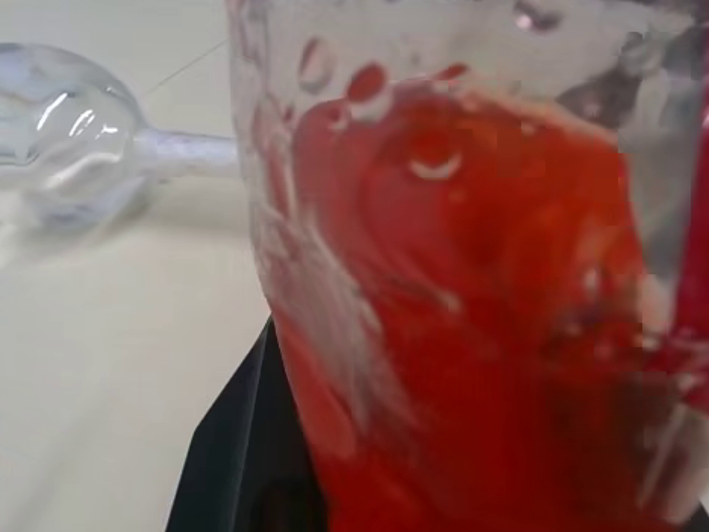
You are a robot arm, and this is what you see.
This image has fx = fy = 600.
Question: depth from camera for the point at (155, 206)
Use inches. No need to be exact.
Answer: about 10 inches

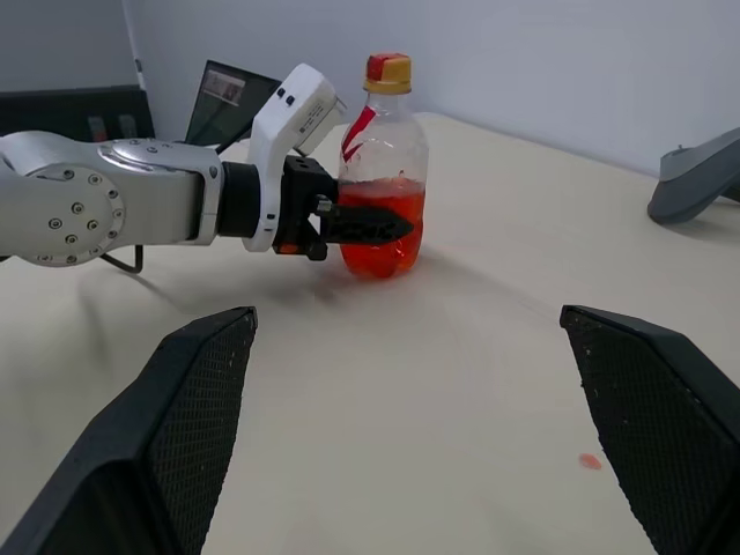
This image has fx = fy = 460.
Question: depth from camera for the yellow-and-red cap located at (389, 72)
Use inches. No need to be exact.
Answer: about 11 inches

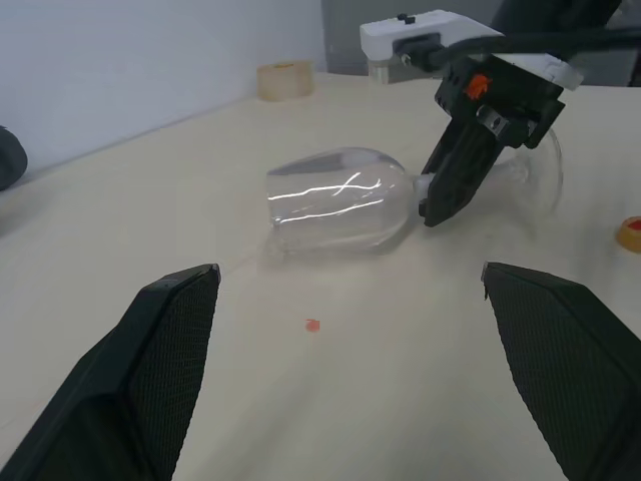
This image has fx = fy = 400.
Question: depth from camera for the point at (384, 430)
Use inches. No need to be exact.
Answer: about 7 inches

